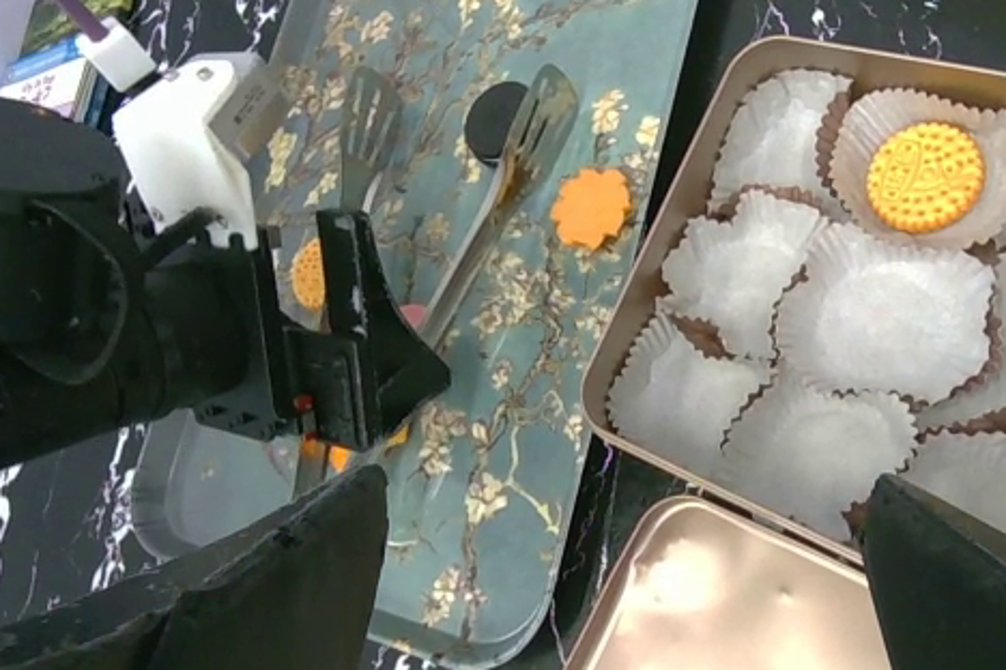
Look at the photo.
If the tan rectangular tin seen at <983, 86> were slid sideways to the nearer side edge of the photo, which edge would it reach, right or left?
Answer:
right
Suppose the image is mirrored top-to-bottom; is the white pleated paper cup seen at <886, 316> then positioned higher in it than the yellow cookie seen at <925, 181>?
Answer:
yes
If the robot kept only the left half of the image, would the part of the tan rectangular tin seen at <983, 86> still be visible?
Answer:
no
